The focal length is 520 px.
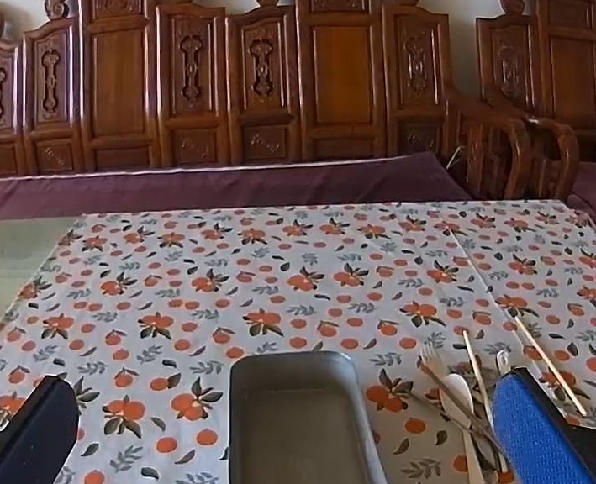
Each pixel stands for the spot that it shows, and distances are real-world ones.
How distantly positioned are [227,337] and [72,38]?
134.4 centimetres

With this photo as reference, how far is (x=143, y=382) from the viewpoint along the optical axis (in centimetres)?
55.3

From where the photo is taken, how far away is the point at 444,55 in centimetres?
153.3

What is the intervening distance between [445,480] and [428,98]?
135.2 centimetres

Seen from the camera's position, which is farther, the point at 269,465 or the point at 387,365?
the point at 387,365

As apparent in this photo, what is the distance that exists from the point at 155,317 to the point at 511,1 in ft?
4.98

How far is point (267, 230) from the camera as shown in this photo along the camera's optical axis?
898 mm

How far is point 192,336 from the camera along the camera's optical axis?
2.074 feet

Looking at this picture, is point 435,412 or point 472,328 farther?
point 472,328

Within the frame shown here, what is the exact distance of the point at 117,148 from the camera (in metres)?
1.58

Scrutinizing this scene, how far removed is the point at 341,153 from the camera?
1602 mm

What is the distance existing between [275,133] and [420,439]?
1.25m

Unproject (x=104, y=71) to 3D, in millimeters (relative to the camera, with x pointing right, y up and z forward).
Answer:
(-625, 550, 1529)

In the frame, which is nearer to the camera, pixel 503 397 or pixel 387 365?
pixel 503 397

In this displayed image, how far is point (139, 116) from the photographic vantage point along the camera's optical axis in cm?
156.4

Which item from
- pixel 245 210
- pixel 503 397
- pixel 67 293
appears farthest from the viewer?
pixel 245 210

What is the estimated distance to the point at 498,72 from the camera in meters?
1.55

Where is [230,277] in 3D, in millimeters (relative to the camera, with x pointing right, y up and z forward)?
(-99, -53, 761)

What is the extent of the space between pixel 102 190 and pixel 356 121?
31.46 inches

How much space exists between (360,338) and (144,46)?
1288 mm

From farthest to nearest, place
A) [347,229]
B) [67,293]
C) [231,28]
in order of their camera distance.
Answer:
1. [231,28]
2. [347,229]
3. [67,293]

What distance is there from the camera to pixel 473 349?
59.6 centimetres

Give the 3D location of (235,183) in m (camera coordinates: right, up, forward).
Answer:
(-0.173, 0.163, 1.429)
